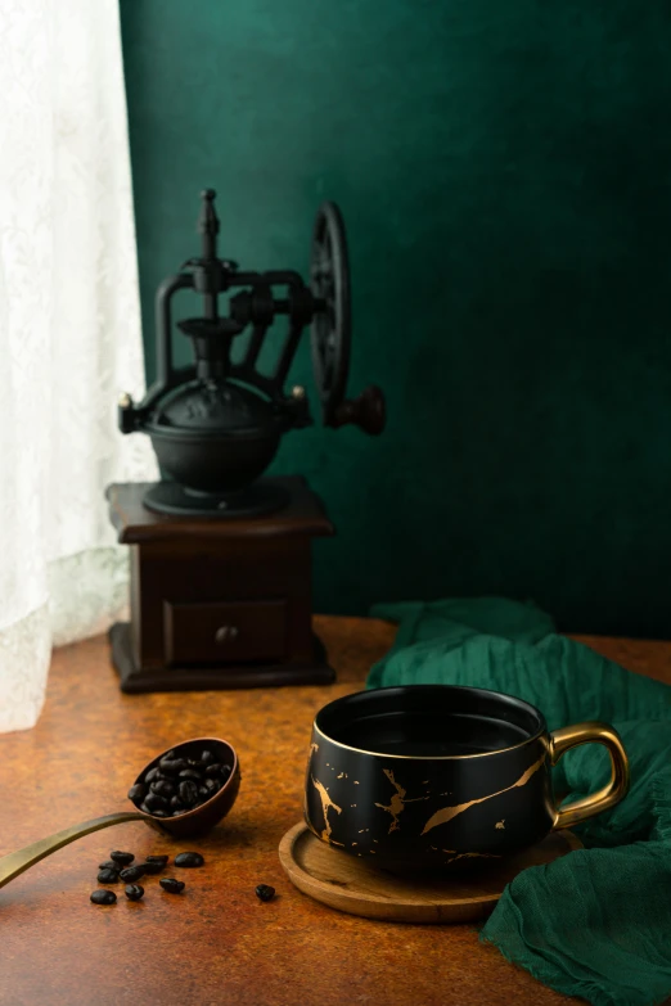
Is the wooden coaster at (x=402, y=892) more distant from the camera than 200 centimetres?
No
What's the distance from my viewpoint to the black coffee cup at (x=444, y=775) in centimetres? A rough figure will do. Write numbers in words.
Ninety-four centimetres
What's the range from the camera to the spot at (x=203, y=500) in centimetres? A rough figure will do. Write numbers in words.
One hundred twenty-eight centimetres
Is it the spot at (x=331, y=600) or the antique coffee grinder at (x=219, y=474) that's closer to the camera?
The antique coffee grinder at (x=219, y=474)
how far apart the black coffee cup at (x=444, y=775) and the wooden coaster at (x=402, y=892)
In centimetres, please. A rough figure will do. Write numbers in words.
Seven centimetres
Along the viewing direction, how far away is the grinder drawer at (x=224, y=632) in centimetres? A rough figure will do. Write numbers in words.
One hundred twenty-six centimetres
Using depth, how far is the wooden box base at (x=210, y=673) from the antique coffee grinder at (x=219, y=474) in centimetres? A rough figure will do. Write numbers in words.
Thirteen centimetres
